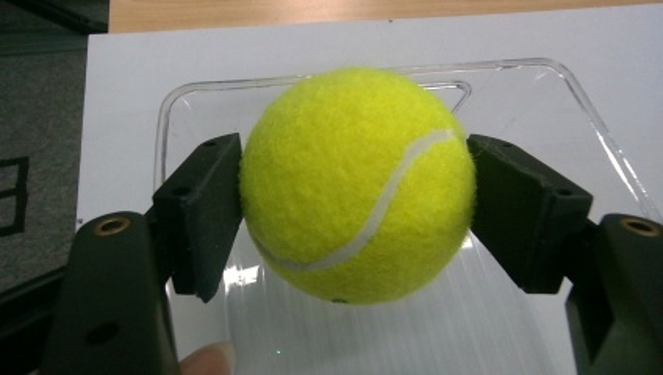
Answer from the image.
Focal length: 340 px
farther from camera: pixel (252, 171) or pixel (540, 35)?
pixel (540, 35)
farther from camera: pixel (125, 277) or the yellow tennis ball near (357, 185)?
the yellow tennis ball near (357, 185)
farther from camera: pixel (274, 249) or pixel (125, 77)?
pixel (125, 77)
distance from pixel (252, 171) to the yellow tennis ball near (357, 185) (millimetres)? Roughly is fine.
around 32 mm
